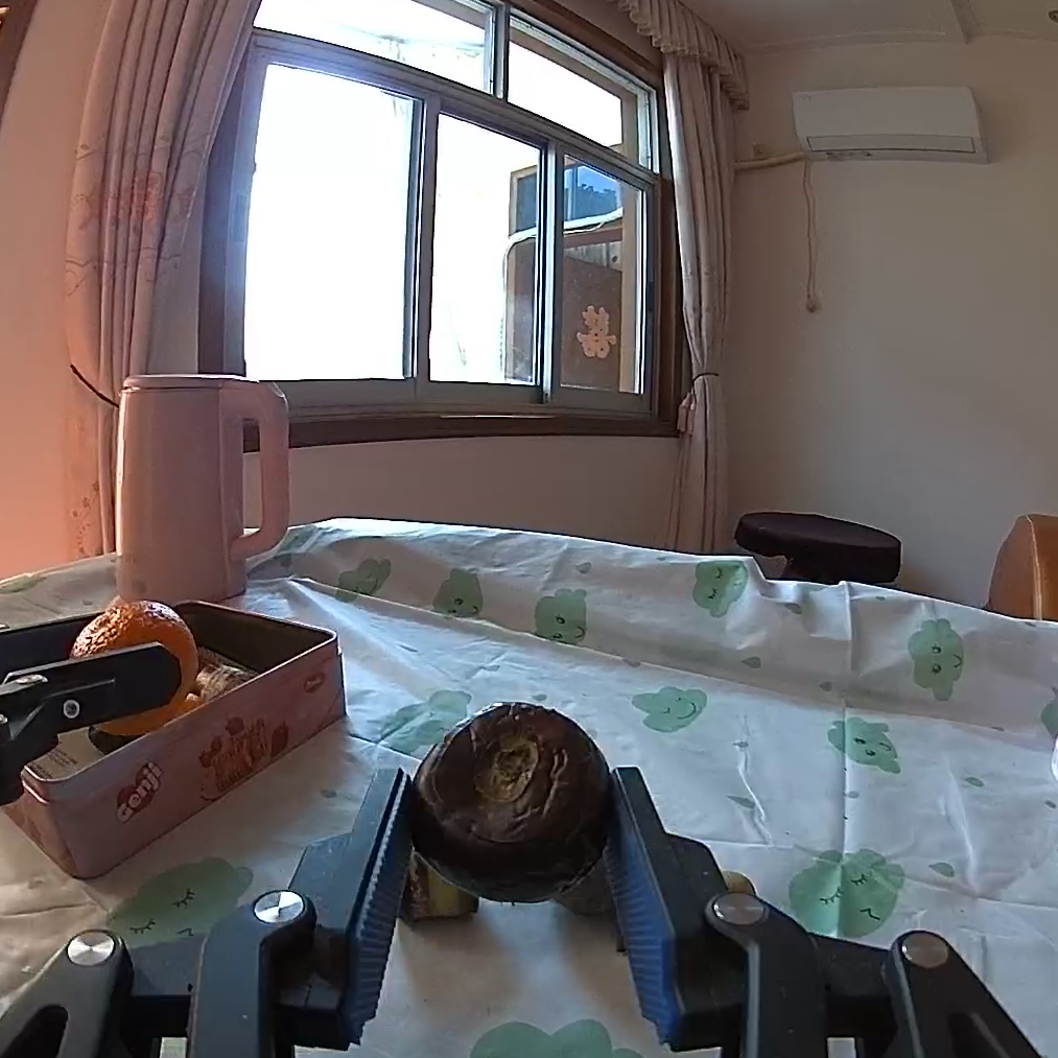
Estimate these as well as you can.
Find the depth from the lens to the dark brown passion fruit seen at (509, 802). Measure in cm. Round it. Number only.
11
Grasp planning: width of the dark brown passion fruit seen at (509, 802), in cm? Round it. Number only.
4
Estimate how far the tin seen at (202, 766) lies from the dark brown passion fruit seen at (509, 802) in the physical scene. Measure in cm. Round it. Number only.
22
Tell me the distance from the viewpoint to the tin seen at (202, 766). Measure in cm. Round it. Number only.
27
